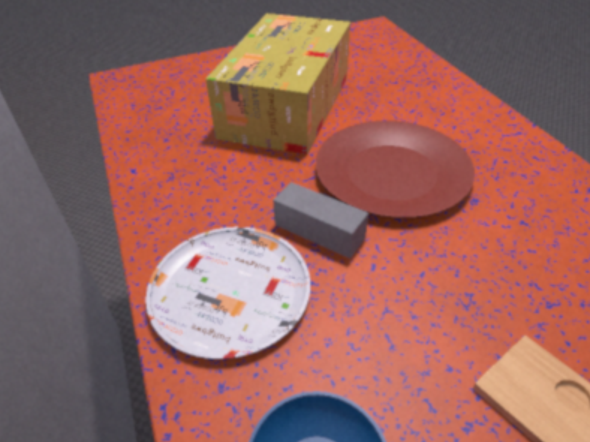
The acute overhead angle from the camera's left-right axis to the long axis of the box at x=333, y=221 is 33°.
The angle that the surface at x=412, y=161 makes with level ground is 0°.
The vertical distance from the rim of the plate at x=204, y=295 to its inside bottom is 10 millimeters.
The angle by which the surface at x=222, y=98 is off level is 90°.
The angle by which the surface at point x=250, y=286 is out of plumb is 90°.
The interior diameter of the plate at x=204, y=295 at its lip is 175 millimeters.
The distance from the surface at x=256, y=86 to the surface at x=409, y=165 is 247 millimeters.
